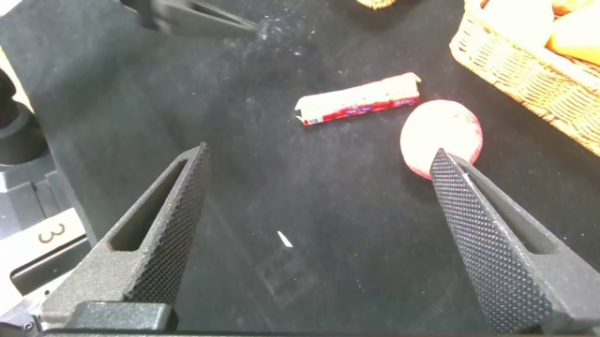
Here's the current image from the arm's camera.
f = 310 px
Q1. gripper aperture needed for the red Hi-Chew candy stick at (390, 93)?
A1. 2.8 cm.

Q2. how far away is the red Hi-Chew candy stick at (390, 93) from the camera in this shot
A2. 32.3 cm.

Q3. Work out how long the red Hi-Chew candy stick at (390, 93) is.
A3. 12.6 cm.

